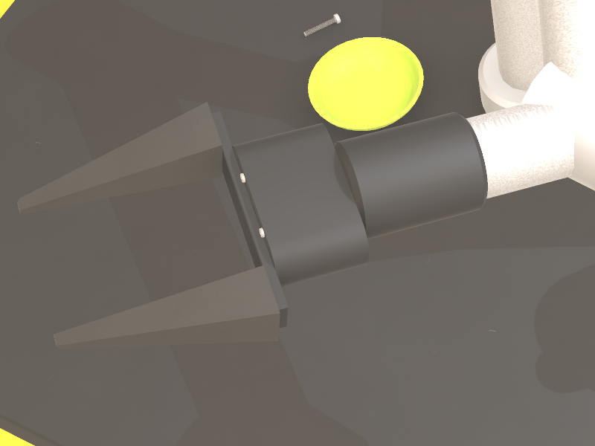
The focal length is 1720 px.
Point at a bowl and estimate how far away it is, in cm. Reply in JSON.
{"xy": [366, 83], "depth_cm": 133.3}
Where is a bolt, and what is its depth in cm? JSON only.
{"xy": [323, 24], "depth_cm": 137.2}
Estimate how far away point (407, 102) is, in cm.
130.9
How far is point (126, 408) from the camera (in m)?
1.214
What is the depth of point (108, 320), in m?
0.868
